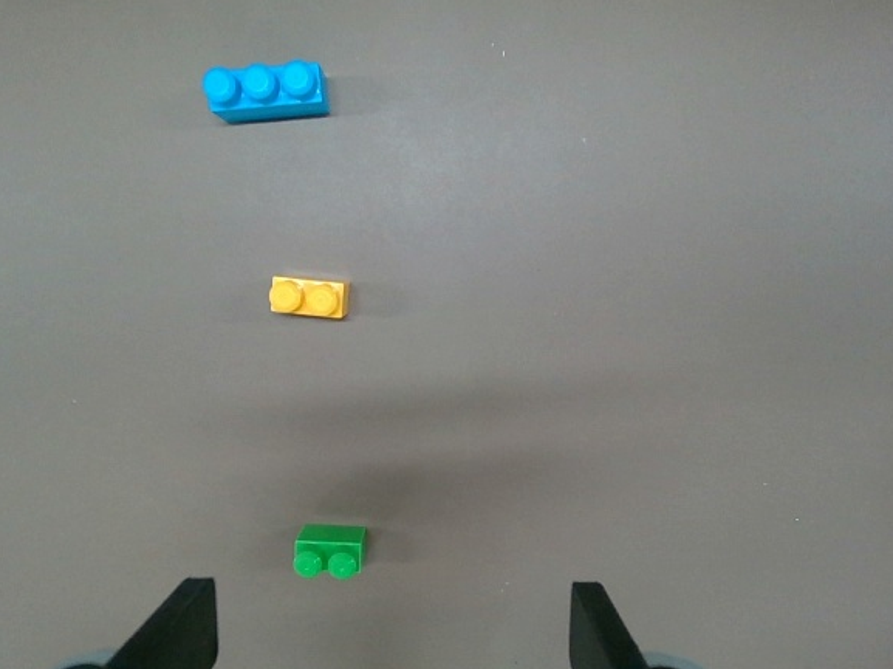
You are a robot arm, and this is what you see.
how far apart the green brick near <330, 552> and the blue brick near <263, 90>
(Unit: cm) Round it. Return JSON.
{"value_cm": 41}
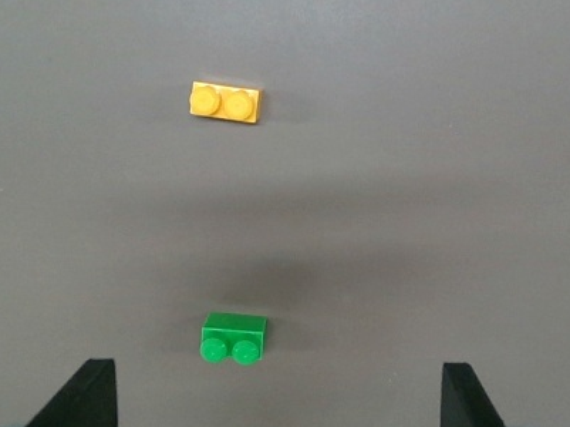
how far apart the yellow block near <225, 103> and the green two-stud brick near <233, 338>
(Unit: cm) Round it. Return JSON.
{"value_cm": 23}
